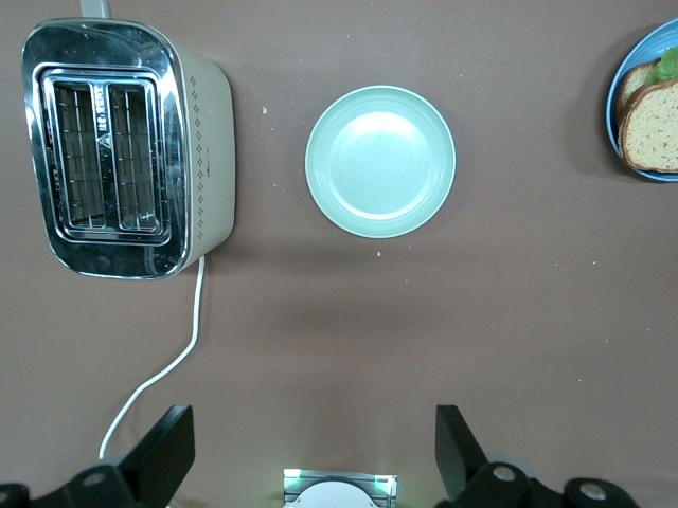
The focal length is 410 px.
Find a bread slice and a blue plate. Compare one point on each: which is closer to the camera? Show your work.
Bread slice: at (648, 129), depth: about 48.9 cm
Blue plate: at (379, 150), depth: about 55.6 cm
Compare the depths: 48.9 < 55.6
Closer: bread slice
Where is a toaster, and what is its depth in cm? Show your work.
Position in the image: (130, 111)
Opposite edges: (122, 21), (141, 277)
Size in the image = sqrt((141 - 122)^2 + (277 - 21)^2) = 257 px
True size: about 24.2 cm
Depth = focal length * true size / size in the image = 410 * 24.2 / 257 = 38.6 cm
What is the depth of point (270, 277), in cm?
61.5
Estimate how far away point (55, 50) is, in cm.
37.1
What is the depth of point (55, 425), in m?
0.698
